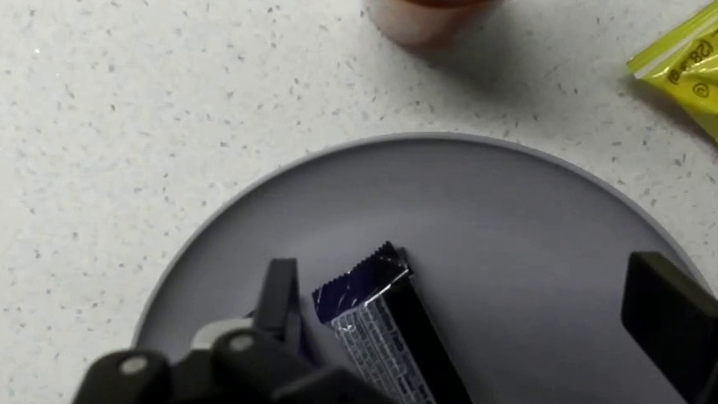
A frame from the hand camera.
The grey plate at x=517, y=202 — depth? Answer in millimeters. 255 mm
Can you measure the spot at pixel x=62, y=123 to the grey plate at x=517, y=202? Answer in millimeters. 196 mm
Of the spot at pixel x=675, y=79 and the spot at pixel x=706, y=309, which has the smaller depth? The spot at pixel x=706, y=309
